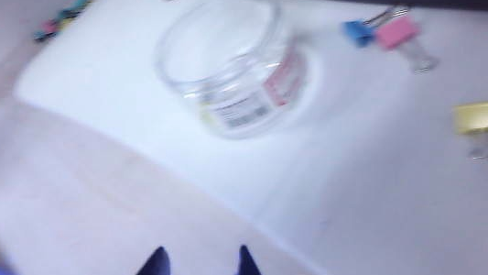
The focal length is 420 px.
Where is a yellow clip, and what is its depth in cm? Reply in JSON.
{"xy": [483, 115], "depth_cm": 23.5}
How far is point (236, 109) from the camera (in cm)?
29.0
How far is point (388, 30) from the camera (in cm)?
30.4
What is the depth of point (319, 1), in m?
0.37
